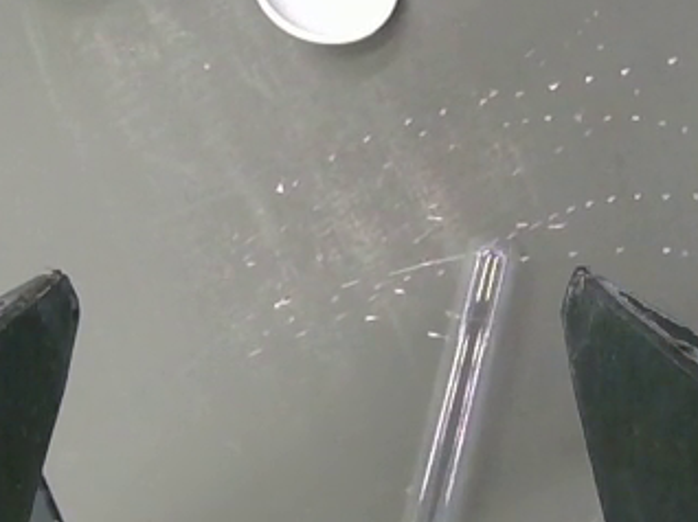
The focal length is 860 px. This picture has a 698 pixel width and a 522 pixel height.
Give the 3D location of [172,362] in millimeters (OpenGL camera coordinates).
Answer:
(-65, -37, -320)

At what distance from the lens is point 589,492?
286 mm

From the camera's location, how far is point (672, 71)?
28.1 centimetres

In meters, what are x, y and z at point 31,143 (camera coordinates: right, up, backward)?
(-0.125, 0.046, -0.335)

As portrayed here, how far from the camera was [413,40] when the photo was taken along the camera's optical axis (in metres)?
0.301

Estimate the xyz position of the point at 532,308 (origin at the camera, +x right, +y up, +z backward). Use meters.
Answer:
(0.061, -0.015, -0.291)

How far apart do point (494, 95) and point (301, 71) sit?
0.071m

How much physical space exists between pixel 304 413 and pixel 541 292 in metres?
0.093

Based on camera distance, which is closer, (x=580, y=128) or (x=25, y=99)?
(x=580, y=128)

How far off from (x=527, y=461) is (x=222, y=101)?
166 millimetres

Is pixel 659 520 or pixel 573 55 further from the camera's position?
pixel 573 55

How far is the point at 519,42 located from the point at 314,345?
0.418ft

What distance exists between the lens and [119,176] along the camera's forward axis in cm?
32.6

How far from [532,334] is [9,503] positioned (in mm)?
201

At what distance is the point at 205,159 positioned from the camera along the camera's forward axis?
0.318 meters

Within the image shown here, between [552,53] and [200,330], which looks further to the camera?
[200,330]

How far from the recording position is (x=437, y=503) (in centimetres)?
29.7

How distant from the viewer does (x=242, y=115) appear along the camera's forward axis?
31.5 centimetres

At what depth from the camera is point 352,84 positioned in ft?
1.004

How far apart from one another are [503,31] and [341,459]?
0.159m

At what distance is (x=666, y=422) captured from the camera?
10.8 cm

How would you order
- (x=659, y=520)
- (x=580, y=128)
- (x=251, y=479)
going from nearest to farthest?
(x=659, y=520), (x=580, y=128), (x=251, y=479)

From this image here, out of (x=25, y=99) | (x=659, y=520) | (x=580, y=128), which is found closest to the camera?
(x=659, y=520)
